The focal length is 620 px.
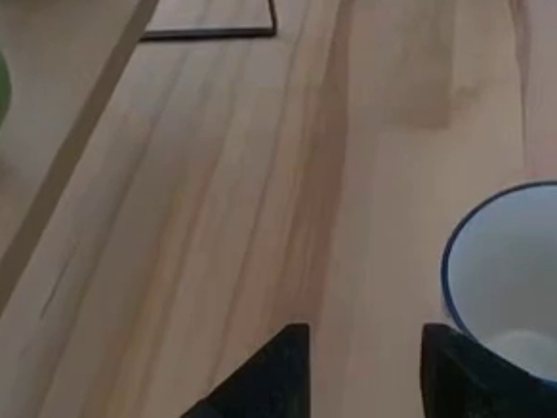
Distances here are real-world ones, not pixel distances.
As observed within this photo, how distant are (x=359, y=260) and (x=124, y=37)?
17.0cm

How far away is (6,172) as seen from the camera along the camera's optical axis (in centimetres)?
23.0

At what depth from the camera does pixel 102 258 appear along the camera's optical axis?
38.7cm

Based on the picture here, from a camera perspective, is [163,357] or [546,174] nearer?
[163,357]

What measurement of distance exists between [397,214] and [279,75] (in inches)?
6.31

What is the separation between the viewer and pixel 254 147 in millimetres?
424

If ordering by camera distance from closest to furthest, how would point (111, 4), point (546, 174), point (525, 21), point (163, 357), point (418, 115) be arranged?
point (111, 4) < point (163, 357) < point (546, 174) < point (418, 115) < point (525, 21)

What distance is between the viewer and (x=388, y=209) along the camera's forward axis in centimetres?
37.0

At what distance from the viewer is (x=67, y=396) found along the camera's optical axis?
0.329m

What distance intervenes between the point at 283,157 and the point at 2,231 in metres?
0.226

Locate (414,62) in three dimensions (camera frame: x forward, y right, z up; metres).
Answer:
(0.449, 0.099, 0.106)

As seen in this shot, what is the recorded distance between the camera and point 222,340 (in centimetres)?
33.4

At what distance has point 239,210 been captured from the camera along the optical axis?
39.1 cm

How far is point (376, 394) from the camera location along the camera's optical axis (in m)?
0.299

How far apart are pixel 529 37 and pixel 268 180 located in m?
0.220

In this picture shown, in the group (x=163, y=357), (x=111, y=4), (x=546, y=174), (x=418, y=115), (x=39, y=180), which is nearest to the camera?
(x=39, y=180)

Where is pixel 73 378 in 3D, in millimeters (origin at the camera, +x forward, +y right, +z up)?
(336, -110, -92)

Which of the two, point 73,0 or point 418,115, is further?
point 418,115

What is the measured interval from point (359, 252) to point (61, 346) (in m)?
0.176

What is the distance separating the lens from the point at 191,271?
1.206ft

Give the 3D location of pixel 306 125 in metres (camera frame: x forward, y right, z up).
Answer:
(0.429, 0.020, 0.057)

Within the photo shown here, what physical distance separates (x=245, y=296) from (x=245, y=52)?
22.4cm

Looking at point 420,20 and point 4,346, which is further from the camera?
point 420,20
